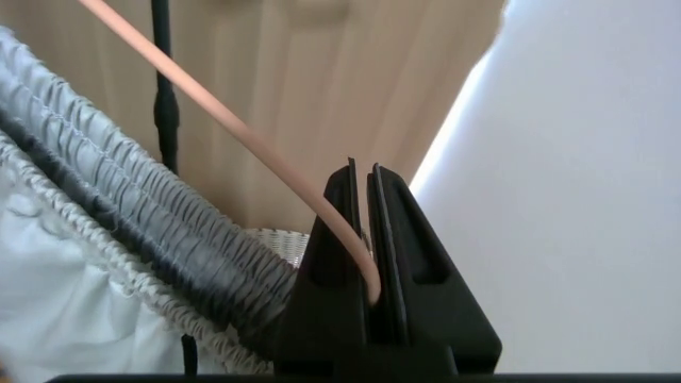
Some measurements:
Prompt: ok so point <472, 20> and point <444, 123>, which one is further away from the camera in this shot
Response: point <444, 123>

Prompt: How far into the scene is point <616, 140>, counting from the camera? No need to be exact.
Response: approximately 64 cm

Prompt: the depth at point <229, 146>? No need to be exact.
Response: approximately 86 cm

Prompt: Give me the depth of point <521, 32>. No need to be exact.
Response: approximately 75 cm

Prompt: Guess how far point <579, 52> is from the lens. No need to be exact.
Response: approximately 67 cm

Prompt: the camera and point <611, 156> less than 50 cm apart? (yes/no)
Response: no

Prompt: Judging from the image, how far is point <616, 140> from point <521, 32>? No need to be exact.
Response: approximately 31 cm

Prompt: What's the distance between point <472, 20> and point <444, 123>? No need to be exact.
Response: approximately 29 cm

